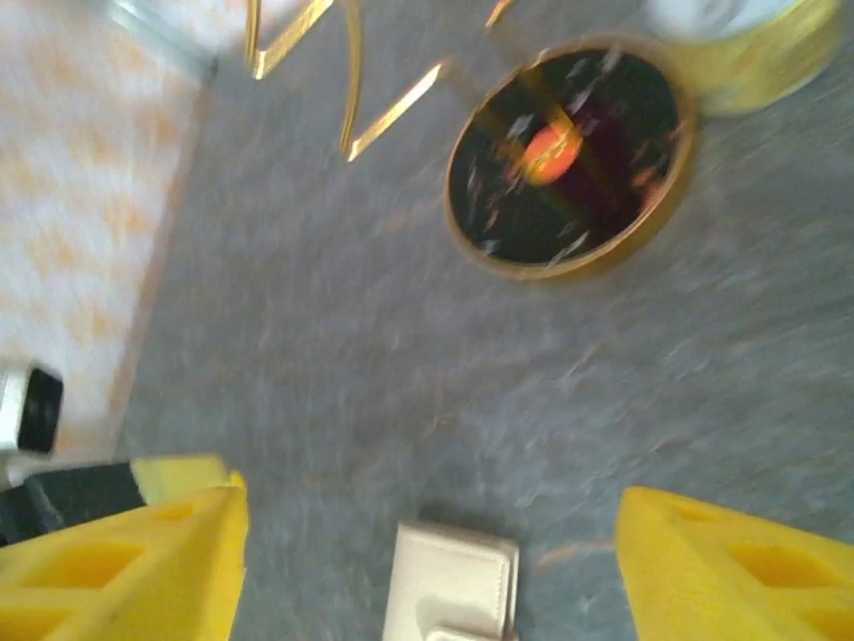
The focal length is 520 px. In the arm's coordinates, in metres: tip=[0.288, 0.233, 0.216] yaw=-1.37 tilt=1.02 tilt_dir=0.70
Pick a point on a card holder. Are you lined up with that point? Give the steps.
Card holder: at (451, 593)
Going straight down, the gripper lands at: (695, 524)
Gap right in the picture ≈ -0.116 m
Gap up in the picture ≈ -0.033 m
Picture right, in the arm's axes = (cos(yaw), sin(yaw)) = (cos(-1.37), sin(-1.37)) = (0.199, -0.980)
Picture up, in the arm's axes = (-sin(yaw), cos(yaw)) = (0.980, 0.199)
Move = gap right * picture right + gap up * picture up = -0.116 * (0.199, -0.980) + (-0.033) * (0.980, 0.199) = (-0.055, 0.107) m
New position = tip + move = (0.288, 0.233) + (-0.055, 0.107) = (0.233, 0.340) m
Distance to move = sqrt((-0.055)^2 + 0.107^2) = 0.120 m
Lined up (within 0.02 m)? 0.120 >= 0.02, so no
